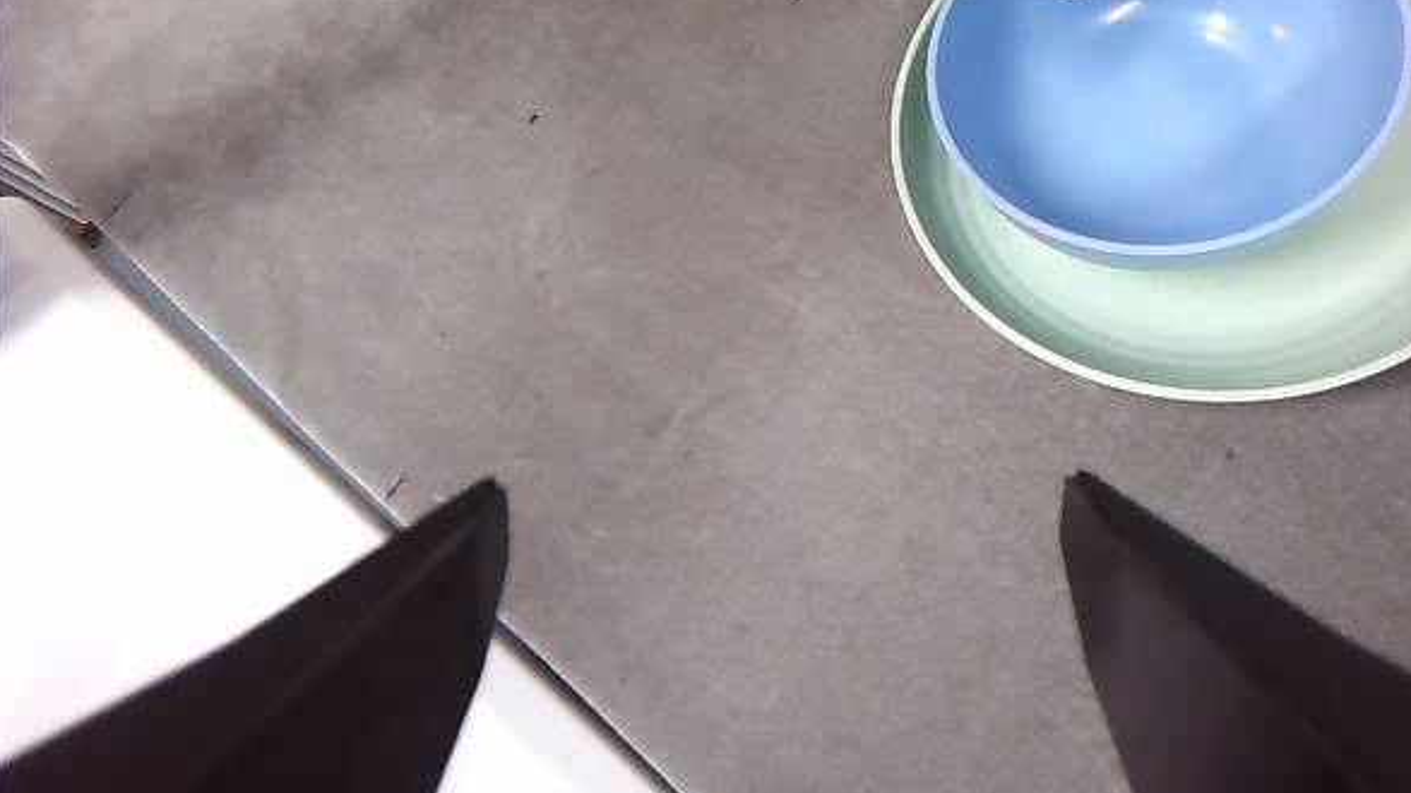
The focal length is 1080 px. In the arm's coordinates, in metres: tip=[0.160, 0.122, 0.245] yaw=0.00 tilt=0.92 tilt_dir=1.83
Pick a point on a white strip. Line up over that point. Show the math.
White strip: pixel (164, 472)
Where the gripper would land: (1030, 719)
Error right in the image ~ -0.324 m
Error up in the image ~ 0.095 m
Image right, in the arm's axes = (cos(yaw), sin(yaw)) = (cos(0.00), sin(0.00)) = (1.000, 0.000)
Image up, in the arm's axes = (-sin(yaw), cos(yaw)) = (0.000, 1.000)
Move = error right * image right + error up * image up = -0.324 * (1.000, 0.000) + 0.095 * (0.000, 1.000) = (-0.324, 0.095) m
Target = tip + move = (0.160, 0.122) + (-0.324, 0.095) = (-0.164, 0.217) m
Length of the move = sqrt((-0.324)**2 + 0.095**2) = 0.338 m
Already lined up (within 0.02 m)? 0.338 >= 0.02, so no
